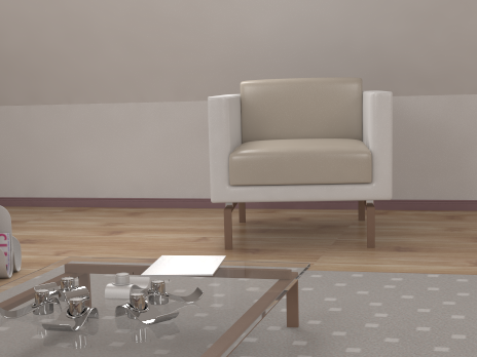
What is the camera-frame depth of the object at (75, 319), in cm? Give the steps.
Opposite edges: (43, 329), (89, 300)
Real size across the line of sight ≈ 11.4 cm
Size in pixels = √((89 − 43)² + (329 − 300)²) = 54 px
Focal length ≈ 910 px
Distance = focal length × real size ÷ size in pixels = 910 × 11.4 ÷ 54 = 192.1 cm
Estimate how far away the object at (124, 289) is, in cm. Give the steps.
Opposite edges: (105, 285), (147, 287)
Real size across the line of sight ≈ 10.3 cm
Size in pixels = √((147 − 105)² + (287 − 285)²) = 42 px
Distance = focal length × real size ÷ size in pixels = 910 × 10.3 ÷ 42 = 223.2 cm
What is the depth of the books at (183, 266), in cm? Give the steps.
Opposite edges: (141, 274), (225, 256)
Real size across the line of sight ≈ 23.9 cm
Size in pixels = √((225 − 141)² + (274 − 256)²) = 86 px
Distance = focal length × real size ÷ size in pixels = 910 × 23.9 ÷ 86 = 252.9 cm
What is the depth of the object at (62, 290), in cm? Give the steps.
Opposite edges: (34, 297), (87, 289)
Real size across the line of sight ≈ 12.9 cm
Size in pixels = √((87 − 34)² + (297 − 289)²) = 54 px
Distance = focal length × real size ÷ size in pixels = 910 × 12.9 ÷ 54 = 217.4 cm
